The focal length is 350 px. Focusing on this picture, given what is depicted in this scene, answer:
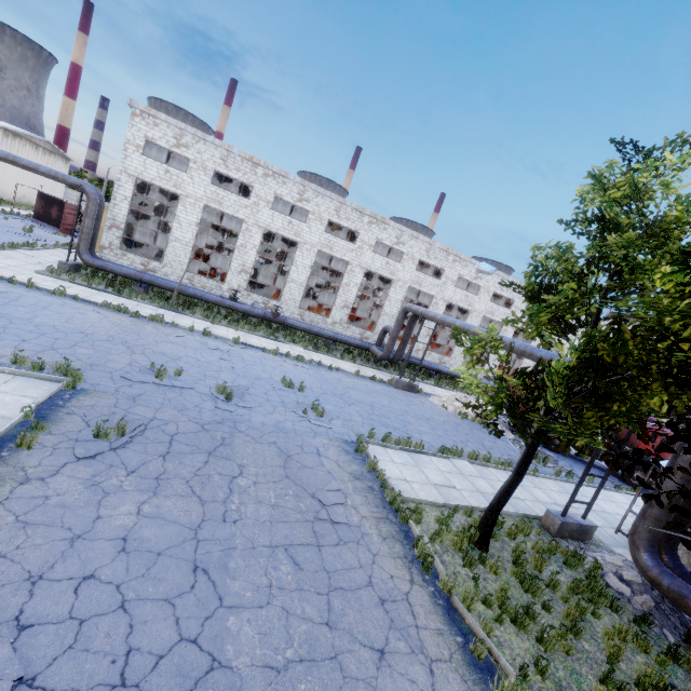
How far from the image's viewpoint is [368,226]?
2912cm

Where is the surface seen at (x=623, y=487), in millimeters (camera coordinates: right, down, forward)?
(15038, 7679, 18688)

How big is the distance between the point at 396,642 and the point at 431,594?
1.51 m

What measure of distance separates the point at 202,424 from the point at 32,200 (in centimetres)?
5592

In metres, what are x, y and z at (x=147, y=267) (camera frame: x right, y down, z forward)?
(-14.54, -5.75, 25.36)

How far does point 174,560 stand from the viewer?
559 centimetres

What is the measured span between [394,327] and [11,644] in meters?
22.3

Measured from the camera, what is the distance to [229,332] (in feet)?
68.3

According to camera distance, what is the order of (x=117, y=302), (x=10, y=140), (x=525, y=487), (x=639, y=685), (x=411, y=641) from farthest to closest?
(x=10, y=140) > (x=117, y=302) > (x=525, y=487) > (x=639, y=685) > (x=411, y=641)

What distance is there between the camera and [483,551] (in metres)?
8.29

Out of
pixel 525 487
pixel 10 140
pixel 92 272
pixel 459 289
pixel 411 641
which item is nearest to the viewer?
pixel 411 641

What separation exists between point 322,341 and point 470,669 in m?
21.5

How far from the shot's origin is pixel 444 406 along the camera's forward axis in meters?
21.4

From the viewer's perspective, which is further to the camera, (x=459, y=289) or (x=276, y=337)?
(x=459, y=289)

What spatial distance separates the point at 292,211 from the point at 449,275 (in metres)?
20.9

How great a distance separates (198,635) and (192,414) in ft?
20.8

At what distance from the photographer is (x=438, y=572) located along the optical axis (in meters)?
7.46

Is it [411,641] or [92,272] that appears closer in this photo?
[411,641]

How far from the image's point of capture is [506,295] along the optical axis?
34.9m

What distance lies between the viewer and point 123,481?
6812 millimetres

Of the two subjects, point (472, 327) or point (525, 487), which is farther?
point (472, 327)

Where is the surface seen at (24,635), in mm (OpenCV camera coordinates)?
(-3762, 3396, 4047)

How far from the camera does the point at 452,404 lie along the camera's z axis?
2194 cm
